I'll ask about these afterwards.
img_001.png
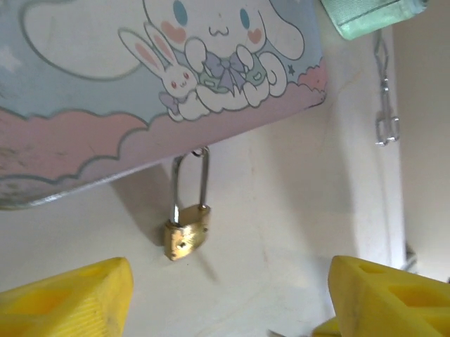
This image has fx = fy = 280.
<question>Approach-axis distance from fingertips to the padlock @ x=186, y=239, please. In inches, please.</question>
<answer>2.2</answer>
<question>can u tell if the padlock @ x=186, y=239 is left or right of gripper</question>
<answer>left</answer>
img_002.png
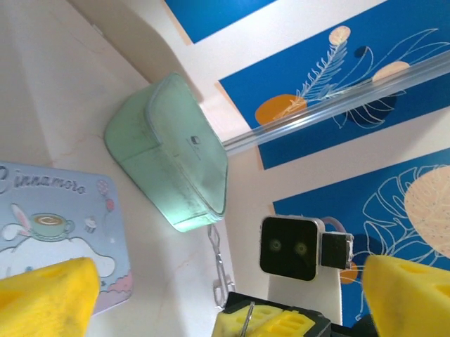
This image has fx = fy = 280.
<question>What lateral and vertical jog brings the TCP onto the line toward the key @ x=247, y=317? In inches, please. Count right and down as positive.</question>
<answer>(0.4, 2.3)</answer>
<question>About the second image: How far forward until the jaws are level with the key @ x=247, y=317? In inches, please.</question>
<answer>0.9</answer>
